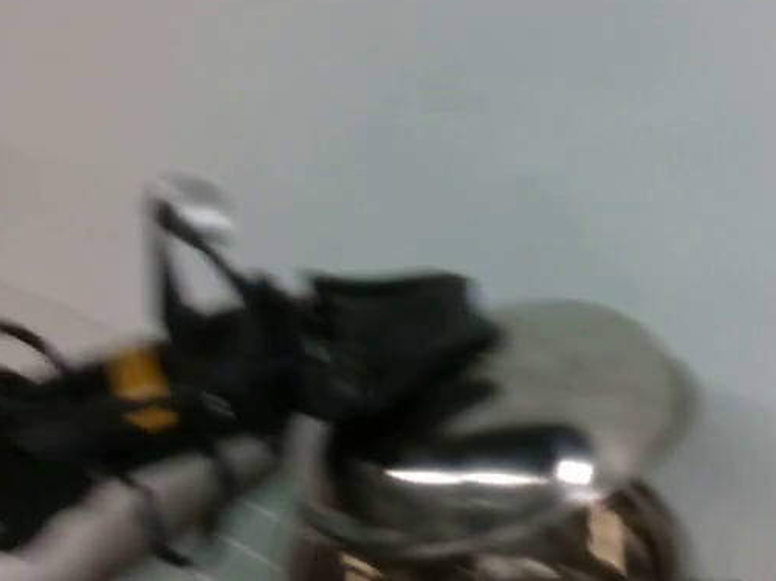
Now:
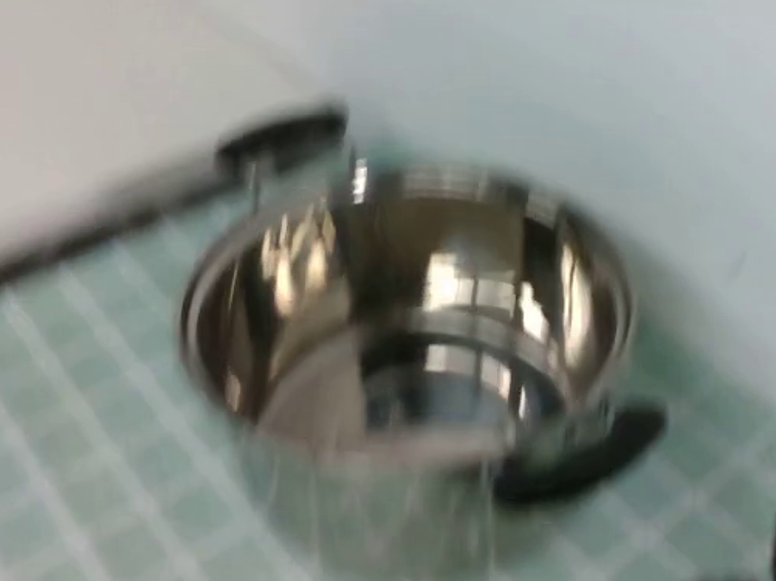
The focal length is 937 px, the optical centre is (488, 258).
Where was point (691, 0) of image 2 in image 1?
[603, 215]
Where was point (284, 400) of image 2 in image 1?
out of view
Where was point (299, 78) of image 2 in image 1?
hidden
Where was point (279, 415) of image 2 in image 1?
out of view
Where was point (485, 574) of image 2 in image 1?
out of view
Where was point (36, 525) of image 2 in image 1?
out of view
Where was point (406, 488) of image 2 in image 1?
out of view
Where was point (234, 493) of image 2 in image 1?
out of view
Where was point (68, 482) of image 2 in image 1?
out of view
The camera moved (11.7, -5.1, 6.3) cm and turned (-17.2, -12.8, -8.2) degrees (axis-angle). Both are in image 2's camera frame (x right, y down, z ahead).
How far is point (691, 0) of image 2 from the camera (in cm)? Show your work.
Match in image 1: (603, 215)
Lens distortion: small
Corrected for the turn = (603, 215) rotated by (17.2, 12.8, 8.2) degrees = (868, -56)
Shift in x = 868 - 691 = 177 px
Pixels from centre = 868 - 488 = 380 px
Depth = (focal length · move right - pixels from centre · move ahead) / shift = (937 · 11.7 - 380 · 6.3) / 177 = (10962.9 - 2394) / 177 = 8568.9 / 177 = 48.4 cm
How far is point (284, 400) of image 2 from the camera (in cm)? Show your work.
Match in image 1: out of view, so can't triangulate
Estimated depth ≈ 59.0 cm
